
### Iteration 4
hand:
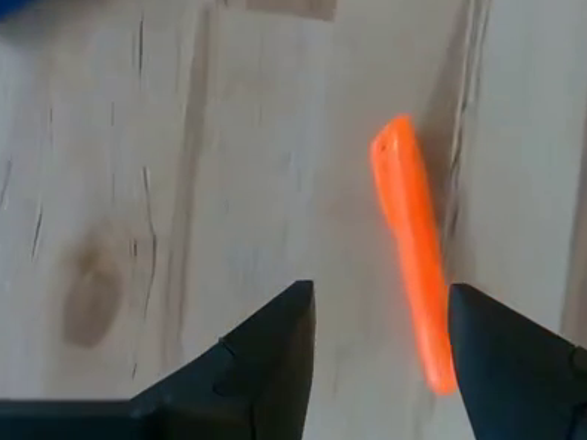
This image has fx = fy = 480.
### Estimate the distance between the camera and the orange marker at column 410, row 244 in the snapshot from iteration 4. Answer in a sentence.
It's about 5.3 inches away.

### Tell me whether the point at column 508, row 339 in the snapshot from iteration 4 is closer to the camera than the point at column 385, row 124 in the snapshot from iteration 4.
yes


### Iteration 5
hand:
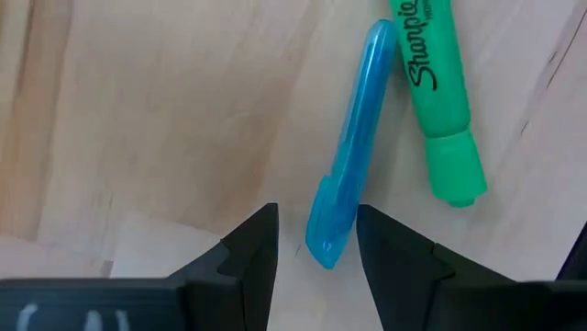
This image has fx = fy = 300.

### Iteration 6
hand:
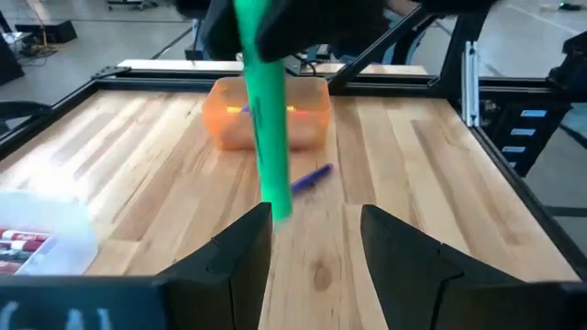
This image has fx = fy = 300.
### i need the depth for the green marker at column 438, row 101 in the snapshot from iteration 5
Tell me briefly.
Depth: 3.8 inches.

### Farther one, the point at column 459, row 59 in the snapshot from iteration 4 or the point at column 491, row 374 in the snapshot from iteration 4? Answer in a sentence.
The farther one is the point at column 459, row 59 in the snapshot from iteration 4.

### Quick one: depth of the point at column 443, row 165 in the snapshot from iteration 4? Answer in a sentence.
It's about 5.7 inches away.

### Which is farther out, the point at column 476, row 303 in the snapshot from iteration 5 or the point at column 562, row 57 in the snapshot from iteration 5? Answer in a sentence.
The point at column 562, row 57 in the snapshot from iteration 5 is further away.

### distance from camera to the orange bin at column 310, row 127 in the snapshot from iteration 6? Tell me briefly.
17.0 inches or so.

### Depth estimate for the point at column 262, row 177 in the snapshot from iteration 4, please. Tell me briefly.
Somewhere near 5.9 inches.

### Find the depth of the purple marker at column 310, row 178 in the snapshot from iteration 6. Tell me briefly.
Approximately 15.7 inches.

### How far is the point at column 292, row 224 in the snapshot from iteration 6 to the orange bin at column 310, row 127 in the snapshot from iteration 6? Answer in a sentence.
That's roughly 6.1 inches.

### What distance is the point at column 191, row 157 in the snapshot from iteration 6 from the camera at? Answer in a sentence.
It's 17.5 inches away.

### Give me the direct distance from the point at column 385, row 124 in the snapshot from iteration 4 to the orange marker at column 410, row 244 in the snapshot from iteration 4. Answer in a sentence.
It's about 1.5 inches.

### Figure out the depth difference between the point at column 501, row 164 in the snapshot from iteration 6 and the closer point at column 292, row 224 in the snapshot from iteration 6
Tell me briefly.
By about 3.4 inches.

